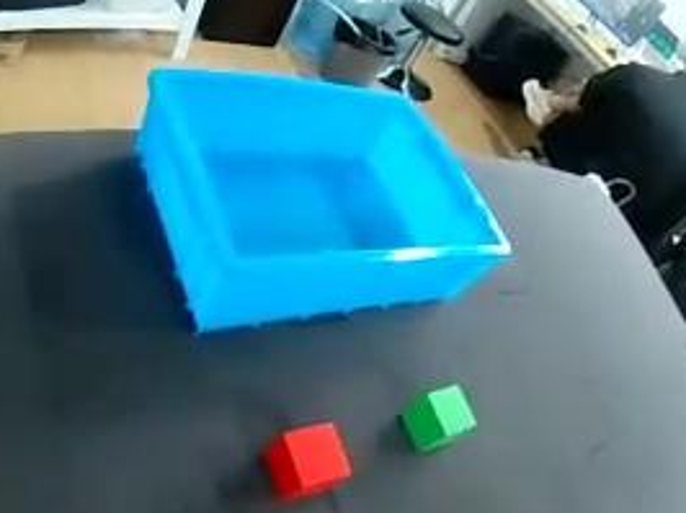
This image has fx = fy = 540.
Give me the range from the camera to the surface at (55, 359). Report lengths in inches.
9.9 in.
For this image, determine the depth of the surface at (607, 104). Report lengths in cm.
170.7 cm.
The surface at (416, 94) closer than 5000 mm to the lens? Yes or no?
Yes.
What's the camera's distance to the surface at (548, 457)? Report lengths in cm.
37.8 cm.
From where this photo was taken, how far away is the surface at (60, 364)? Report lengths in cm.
25.1 cm.
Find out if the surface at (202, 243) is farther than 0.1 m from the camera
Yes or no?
Yes.
